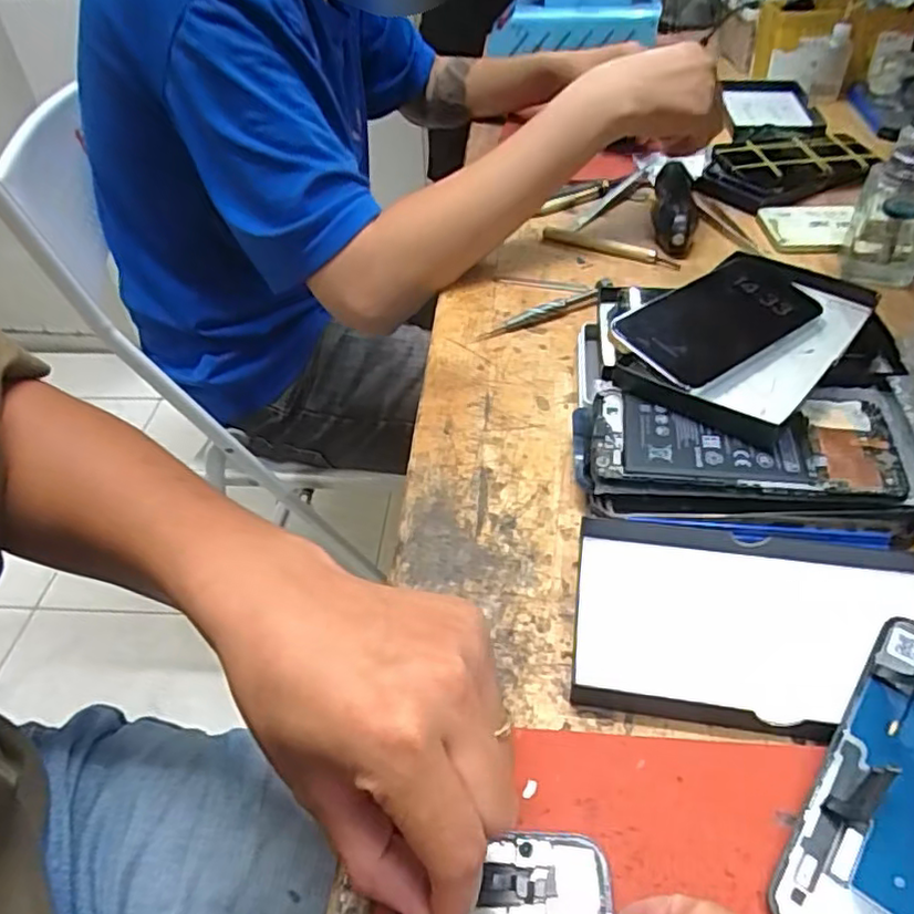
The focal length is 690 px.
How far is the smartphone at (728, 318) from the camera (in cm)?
45.1
